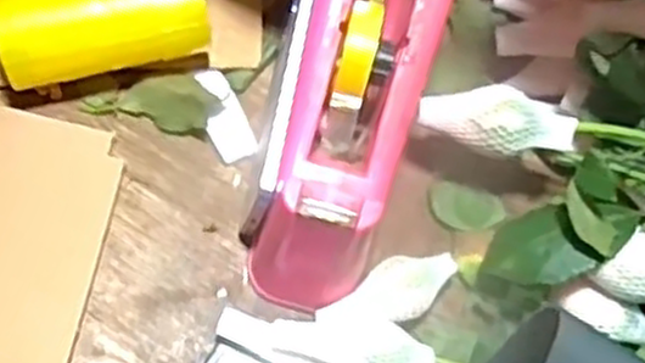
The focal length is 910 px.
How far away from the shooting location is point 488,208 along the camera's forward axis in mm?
541

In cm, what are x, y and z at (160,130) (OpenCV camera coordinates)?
(-9.8, -3.1, 54.3)

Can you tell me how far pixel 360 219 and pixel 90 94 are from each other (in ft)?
0.688

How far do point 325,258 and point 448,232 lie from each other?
4.54 inches

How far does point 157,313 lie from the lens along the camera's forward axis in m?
0.504

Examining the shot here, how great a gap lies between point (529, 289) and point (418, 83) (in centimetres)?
12.1

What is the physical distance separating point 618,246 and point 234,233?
0.660ft

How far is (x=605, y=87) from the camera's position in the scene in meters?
0.499

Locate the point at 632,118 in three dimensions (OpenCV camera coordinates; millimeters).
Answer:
(158, -32, 511)

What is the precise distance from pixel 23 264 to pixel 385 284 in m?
0.199

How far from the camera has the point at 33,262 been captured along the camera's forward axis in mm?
489

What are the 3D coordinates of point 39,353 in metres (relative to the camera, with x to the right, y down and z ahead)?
(-0.151, 0.093, 0.470)

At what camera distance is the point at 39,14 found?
0.483m

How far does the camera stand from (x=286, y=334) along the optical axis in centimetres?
49.0

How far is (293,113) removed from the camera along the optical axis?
480mm

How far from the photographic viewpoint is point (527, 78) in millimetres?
569

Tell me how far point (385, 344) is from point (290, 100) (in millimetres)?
136

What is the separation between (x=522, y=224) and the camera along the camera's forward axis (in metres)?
0.515
